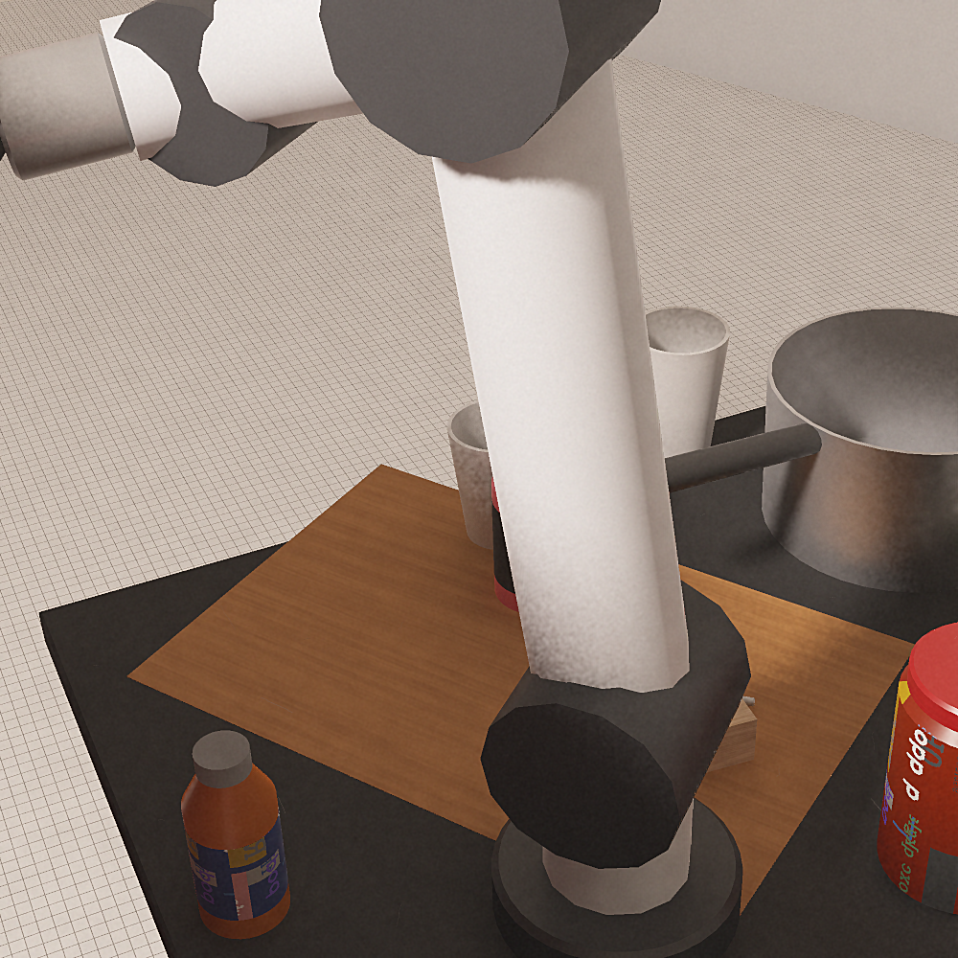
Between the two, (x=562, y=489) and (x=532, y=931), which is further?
(x=532, y=931)

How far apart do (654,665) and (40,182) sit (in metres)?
3.544

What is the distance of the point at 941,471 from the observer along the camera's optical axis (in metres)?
1.119

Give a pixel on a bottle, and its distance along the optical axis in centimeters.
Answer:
[235, 839], 90.2 centimeters

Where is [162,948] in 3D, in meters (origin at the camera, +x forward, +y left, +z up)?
(2.146, 0.395, -0.587)

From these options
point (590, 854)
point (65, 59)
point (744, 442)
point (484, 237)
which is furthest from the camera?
point (744, 442)

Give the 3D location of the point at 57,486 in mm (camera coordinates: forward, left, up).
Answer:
(3012, 740, -13)

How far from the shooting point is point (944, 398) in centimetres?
129.9

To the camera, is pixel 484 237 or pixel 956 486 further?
pixel 956 486

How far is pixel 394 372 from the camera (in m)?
3.301

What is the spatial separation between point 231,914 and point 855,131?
3585mm

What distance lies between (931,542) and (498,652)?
0.300m

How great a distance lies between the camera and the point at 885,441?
132.8 cm

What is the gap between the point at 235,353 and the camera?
3.378 m

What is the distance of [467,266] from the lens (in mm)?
728

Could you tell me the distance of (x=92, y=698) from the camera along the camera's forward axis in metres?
1.113

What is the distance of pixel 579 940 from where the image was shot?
2.923 ft

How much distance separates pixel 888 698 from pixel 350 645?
352 millimetres
